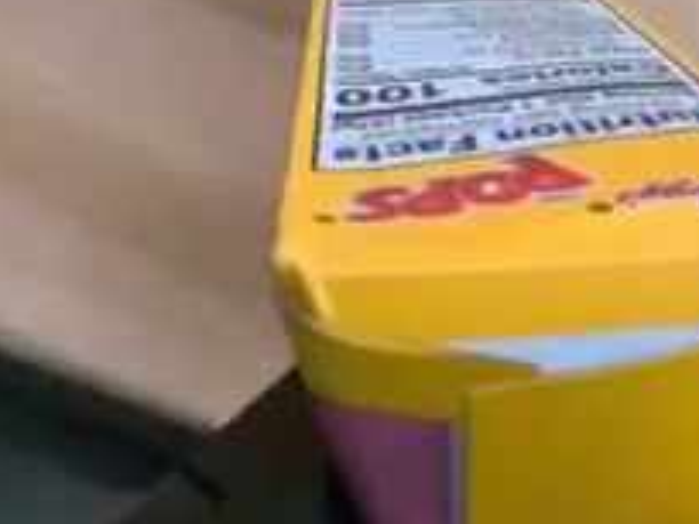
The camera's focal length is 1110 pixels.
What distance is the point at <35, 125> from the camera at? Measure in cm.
22.5 cm.
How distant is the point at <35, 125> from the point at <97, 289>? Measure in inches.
1.4 in.
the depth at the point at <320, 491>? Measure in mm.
74 mm.
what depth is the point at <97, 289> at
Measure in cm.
23.6 cm.
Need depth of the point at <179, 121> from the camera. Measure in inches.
8.8 in.
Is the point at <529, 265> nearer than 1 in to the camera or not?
No.
